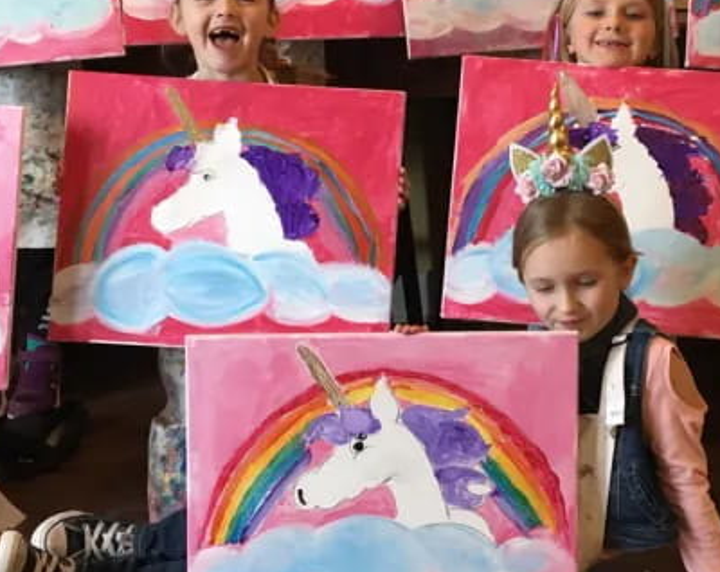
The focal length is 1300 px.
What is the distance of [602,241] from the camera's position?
1594 millimetres

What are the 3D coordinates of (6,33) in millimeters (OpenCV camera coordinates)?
(-591, -425, 2206)

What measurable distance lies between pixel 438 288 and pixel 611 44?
3.42 feet

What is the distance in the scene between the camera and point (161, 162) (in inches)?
72.9

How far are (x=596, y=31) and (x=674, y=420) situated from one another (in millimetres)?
658

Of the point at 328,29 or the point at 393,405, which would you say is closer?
the point at 393,405

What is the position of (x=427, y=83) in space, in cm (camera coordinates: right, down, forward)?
(14, -42, 268)

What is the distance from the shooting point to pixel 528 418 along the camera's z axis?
154cm

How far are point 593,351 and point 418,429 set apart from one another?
25 cm

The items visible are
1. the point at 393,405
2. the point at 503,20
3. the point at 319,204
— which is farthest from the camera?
the point at 503,20

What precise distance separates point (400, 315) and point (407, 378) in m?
1.14

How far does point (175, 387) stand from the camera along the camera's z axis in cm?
201

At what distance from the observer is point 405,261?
2.45 m

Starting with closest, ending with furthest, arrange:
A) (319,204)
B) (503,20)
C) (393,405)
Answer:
(393,405) < (319,204) < (503,20)

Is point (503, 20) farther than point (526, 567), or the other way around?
point (503, 20)

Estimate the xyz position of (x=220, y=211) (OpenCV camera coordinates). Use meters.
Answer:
(-0.19, -0.11, 1.84)

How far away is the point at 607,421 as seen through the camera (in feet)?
5.34

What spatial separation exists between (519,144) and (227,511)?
653 mm

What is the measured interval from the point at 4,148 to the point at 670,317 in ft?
3.12

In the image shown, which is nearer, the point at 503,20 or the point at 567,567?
the point at 567,567

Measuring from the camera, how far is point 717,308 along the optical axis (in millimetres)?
1851

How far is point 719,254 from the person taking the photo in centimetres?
185

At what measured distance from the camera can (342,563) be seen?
1.58 metres
